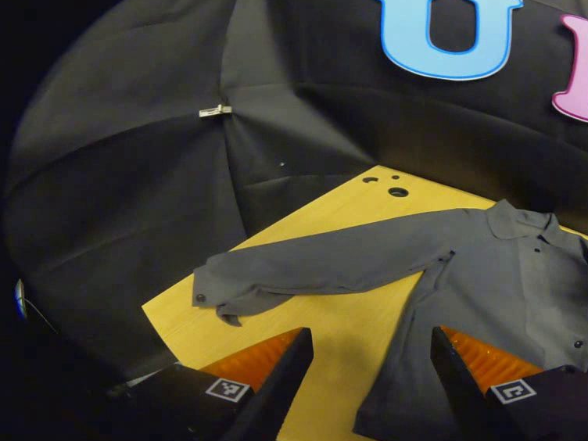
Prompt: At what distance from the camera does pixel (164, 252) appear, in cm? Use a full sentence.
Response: The distance between the lens and pixel (164, 252) is 73 cm.

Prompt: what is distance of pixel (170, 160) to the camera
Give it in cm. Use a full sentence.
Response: In this image, the depth of pixel (170, 160) is roughly 68 cm.

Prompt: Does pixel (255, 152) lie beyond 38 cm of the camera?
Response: Yes

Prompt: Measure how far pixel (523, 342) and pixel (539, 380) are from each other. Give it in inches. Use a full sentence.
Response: The estimated distance from pixel (539, 380) to pixel (523, 342) is 11 in.

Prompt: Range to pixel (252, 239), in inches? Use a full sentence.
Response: Pixel (252, 239) appears at a camera distance of 21 in.

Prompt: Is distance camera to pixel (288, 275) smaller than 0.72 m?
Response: Yes

